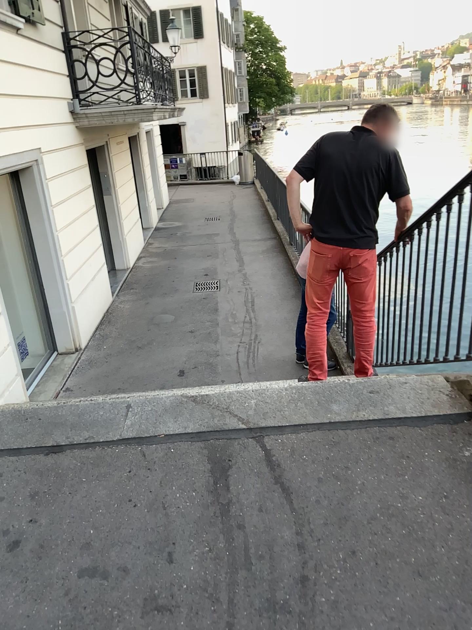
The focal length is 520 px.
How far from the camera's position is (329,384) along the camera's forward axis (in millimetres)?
2463

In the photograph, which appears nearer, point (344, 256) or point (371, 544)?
point (371, 544)

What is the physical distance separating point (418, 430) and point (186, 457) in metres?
0.95

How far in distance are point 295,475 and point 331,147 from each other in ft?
6.18

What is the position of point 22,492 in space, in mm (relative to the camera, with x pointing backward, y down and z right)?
(-1984, 677, -814)

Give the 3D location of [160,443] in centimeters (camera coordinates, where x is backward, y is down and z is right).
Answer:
(-220, 54, -32)

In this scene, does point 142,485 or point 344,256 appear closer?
point 142,485

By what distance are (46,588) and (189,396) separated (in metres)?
1.14

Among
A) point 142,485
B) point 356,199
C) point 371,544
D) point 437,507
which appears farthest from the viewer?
point 356,199

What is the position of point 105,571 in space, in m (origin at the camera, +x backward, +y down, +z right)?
(-1.62, 0.80, -0.41)

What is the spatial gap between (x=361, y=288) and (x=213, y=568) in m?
1.99

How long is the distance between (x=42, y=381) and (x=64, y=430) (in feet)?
9.41

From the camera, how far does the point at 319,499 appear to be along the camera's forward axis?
6.03 ft

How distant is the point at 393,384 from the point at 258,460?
80cm

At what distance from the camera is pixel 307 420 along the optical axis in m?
2.27

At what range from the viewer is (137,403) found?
252 centimetres

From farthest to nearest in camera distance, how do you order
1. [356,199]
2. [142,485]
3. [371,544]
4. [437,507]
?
[356,199] > [142,485] > [437,507] > [371,544]

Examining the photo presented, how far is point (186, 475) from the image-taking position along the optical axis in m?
2.01

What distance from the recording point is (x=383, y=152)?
2938 mm

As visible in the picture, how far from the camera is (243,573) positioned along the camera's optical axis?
1.58 metres

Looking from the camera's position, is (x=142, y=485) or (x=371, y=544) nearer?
(x=371, y=544)

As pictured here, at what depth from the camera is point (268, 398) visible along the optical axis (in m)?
2.41

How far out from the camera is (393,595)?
1.49m
